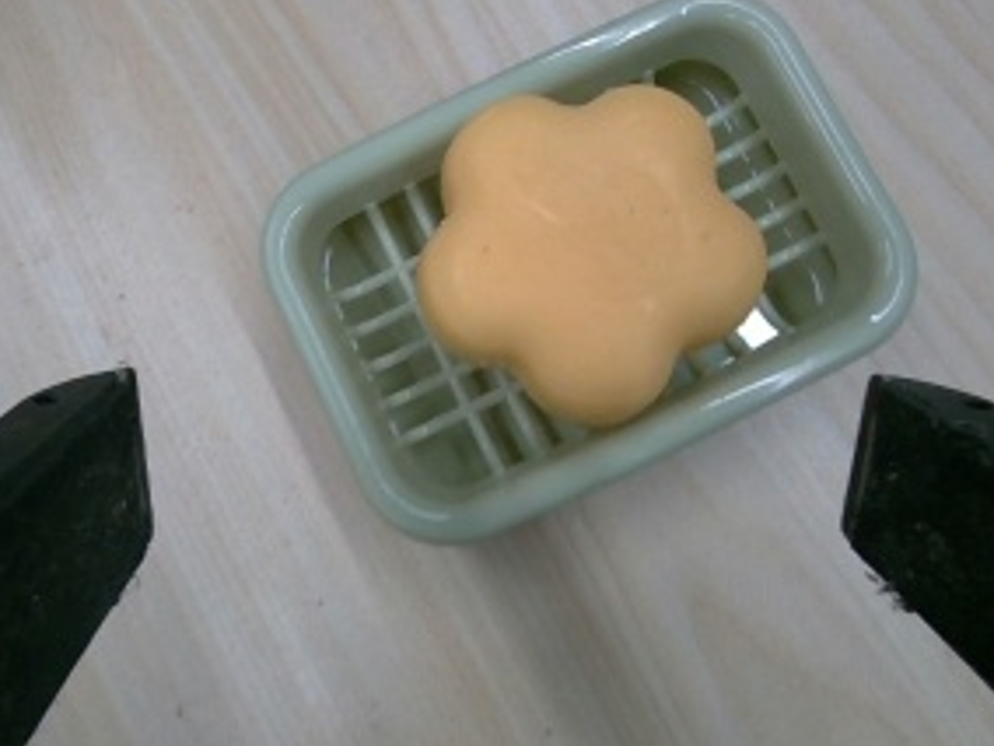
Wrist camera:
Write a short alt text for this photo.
Flower-shaped soap in a green dish

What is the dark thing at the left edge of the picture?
It looks like a black finger of the gripper.

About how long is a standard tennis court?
About 24 metres (78 feet)

Does a 50mm opening suffice to grasp the pale green soap dish at (341, 334) across its width?
No

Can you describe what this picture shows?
A yellow-orange, flower-shaped object that looks like a bar of soap sits in a pale green dish with a slatted rack, on a light wood-grain surface between two black gripper fingers.

